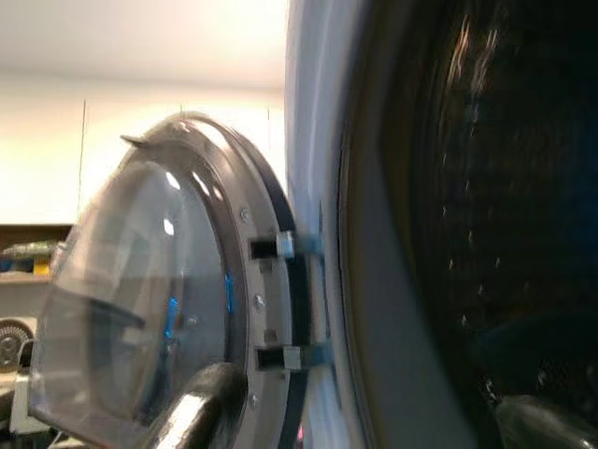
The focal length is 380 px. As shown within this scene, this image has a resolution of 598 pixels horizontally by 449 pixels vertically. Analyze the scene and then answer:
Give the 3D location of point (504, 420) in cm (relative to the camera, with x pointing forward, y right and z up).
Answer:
(7.8, 4.2, -4.1)

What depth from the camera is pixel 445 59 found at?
12.5cm

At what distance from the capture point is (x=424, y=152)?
4.65 inches

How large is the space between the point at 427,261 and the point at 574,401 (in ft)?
0.175

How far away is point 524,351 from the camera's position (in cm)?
12.3

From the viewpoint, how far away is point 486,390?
0.107 metres

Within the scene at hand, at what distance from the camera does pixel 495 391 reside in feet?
0.352

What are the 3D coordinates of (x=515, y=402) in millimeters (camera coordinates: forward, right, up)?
(77, 44, -37)

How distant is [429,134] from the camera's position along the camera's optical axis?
0.120m

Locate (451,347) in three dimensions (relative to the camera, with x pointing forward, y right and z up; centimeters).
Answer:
(12.0, 4.8, -4.0)

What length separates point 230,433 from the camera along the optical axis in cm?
7.4

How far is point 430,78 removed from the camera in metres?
0.123

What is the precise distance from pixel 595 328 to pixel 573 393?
0.066ft

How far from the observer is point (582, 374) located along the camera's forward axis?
0.110m
